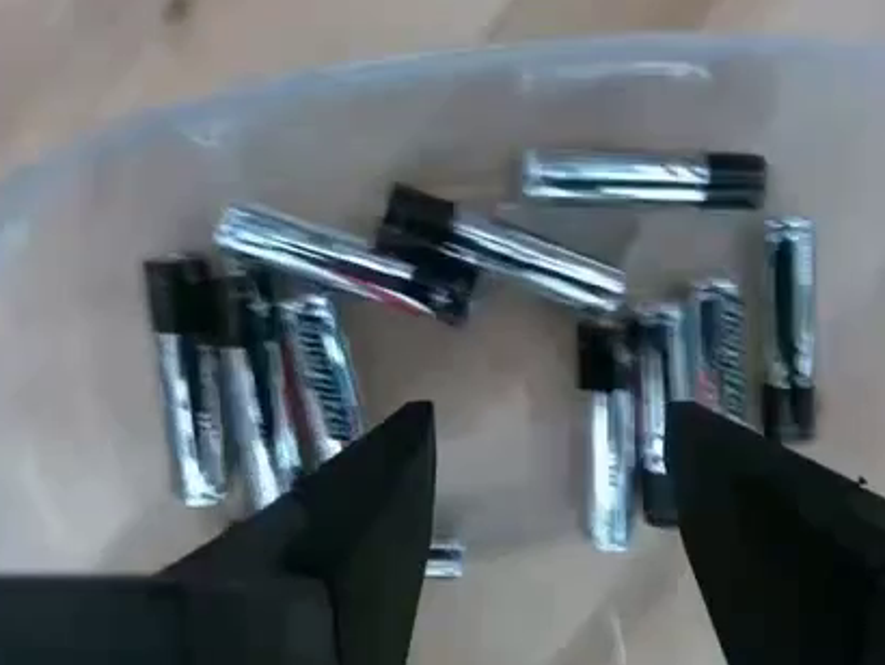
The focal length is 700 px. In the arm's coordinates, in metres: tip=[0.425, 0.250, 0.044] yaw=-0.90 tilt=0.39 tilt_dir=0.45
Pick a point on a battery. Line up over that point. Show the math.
Battery: pixel (570, 178)
Spot straight below the gripper: (523, 414)
Offset right in the image ≈ 0.008 m
Offset up in the image ≈ 0.049 m
Image right, in the arm's axes = (cos(yaw), sin(yaw)) = (cos(-0.90), sin(-0.90)) = (0.622, -0.783)
Image up, in the arm's axes = (-sin(yaw), cos(yaw)) = (0.783, 0.622)
Move = offset right × image right + offset up × image up = 0.008 × (0.622, -0.783) + 0.049 × (0.783, 0.622) = (0.043, 0.024) m
Goal = tip + move = (0.425, 0.250) + (0.043, 0.024) = (0.468, 0.274) m
Length of the move = √(0.043² + 0.024²) = 0.049 m
Lined up before moving (within 0.02 m)? 0.049 ≥ 0.02, so no
